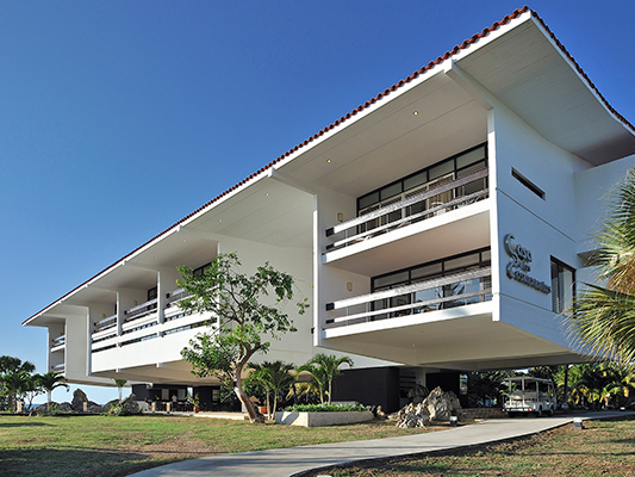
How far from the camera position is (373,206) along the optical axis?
79.0 ft

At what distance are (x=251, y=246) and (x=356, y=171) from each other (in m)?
8.87

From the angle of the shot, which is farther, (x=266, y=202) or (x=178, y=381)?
(x=178, y=381)

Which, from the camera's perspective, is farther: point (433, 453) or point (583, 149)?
point (583, 149)

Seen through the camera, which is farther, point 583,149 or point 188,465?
point 583,149

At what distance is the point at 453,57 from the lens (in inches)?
622

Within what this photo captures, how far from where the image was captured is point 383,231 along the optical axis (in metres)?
22.6

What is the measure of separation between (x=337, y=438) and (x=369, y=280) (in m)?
9.78

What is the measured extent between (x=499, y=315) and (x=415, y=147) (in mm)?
6853

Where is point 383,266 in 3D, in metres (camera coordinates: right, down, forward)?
(2.54, 1.08, 23.22)

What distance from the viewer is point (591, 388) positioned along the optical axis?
135 feet

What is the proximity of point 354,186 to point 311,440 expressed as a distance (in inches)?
441

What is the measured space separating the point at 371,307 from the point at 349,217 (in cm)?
370

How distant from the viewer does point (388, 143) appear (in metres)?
20.1

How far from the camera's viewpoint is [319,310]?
22016 millimetres

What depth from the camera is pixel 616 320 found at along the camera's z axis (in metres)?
9.78

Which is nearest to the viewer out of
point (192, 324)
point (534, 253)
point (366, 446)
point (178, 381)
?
point (366, 446)

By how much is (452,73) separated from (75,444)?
45.6ft

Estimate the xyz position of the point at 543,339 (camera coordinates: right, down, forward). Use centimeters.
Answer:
(690, 307, 1822)

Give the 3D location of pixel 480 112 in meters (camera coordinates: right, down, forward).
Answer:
(4.91, -3.78, 17.99)

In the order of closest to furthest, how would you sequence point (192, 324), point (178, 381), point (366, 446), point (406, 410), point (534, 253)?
1. point (366, 446)
2. point (534, 253)
3. point (406, 410)
4. point (192, 324)
5. point (178, 381)

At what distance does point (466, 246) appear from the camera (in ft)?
66.9

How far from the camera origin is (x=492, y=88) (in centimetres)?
1707
